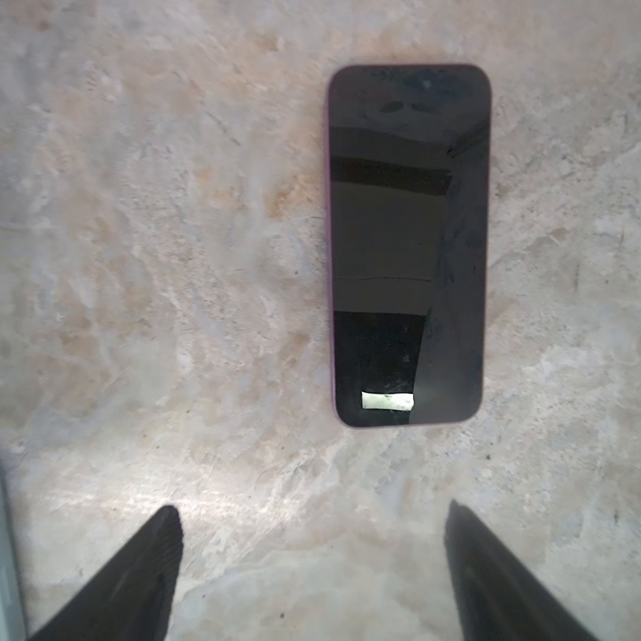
Is the gripper to the left of the phone located at [407, 244] in the image? Yes.
Along the viewing direction, how far away is the phone located at [407, 244]? Reply in plain English. Roughly 160 millimetres.
